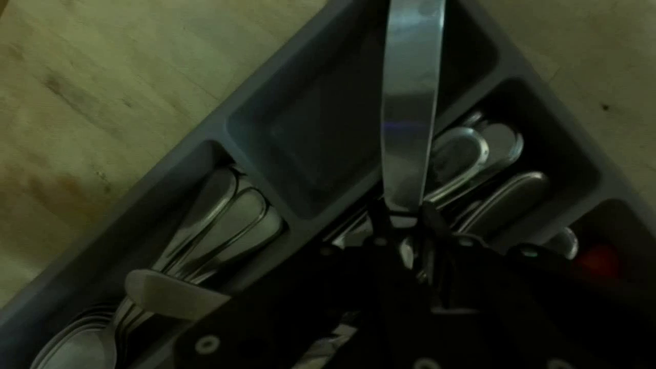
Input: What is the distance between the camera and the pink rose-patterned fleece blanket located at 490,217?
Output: This image doesn't seem to have a pink rose-patterned fleece blanket in it.
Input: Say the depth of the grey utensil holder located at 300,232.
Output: 17.4 cm, roughly.
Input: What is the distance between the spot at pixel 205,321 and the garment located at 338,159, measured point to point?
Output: The camera can't see the garment from here.
